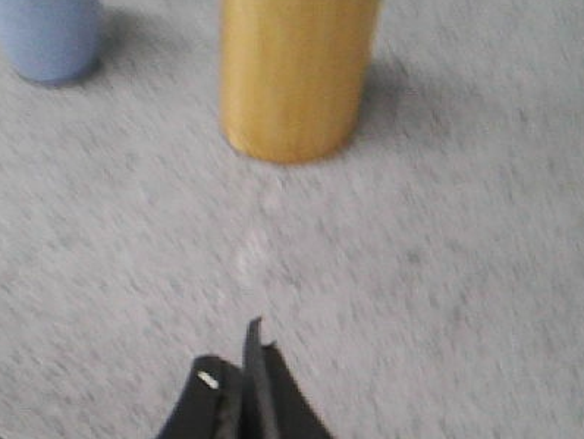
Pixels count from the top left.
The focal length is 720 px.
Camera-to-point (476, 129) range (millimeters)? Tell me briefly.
Point (476, 129) is at a depth of 431 millimetres.
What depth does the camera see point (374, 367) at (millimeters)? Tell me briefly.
The photo places point (374, 367) at a depth of 324 millimetres.
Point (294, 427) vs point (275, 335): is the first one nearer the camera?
yes
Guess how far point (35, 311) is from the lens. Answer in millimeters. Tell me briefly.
The distance from the camera to point (35, 311) is 331 millimetres.
